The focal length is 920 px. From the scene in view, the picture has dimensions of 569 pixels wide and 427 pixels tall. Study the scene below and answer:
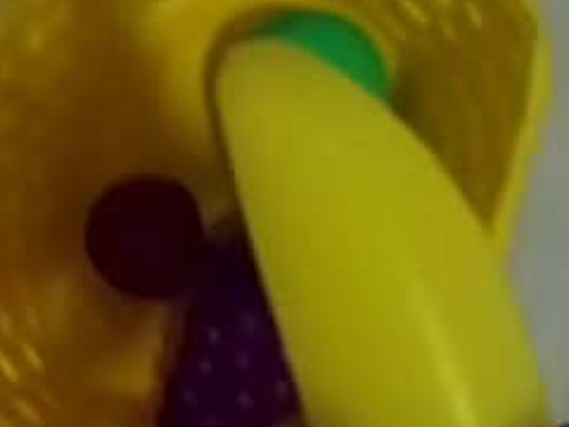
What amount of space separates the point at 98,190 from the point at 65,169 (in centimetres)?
1.7

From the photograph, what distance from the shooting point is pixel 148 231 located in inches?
14.80

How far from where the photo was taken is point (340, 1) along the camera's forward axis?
1.226 feet

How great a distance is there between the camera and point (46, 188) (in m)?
0.367

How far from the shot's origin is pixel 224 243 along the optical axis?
0.371m

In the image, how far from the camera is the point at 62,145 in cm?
37.1

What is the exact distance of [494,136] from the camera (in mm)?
321

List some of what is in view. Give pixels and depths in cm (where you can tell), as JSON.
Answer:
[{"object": "small red fruit", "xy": [138, 231], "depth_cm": 37.6}, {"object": "green fruit", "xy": [321, 43]}, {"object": "banana", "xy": [375, 292]}]

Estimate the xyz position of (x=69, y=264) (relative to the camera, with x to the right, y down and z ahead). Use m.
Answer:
(-0.089, 0.022, 0.373)

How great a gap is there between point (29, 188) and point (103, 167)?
3.6 cm

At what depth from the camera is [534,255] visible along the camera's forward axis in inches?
16.74

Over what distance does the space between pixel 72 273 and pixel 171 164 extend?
0.206 feet

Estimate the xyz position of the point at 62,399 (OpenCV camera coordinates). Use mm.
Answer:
(-87, 72, 346)

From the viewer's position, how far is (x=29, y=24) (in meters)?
0.335
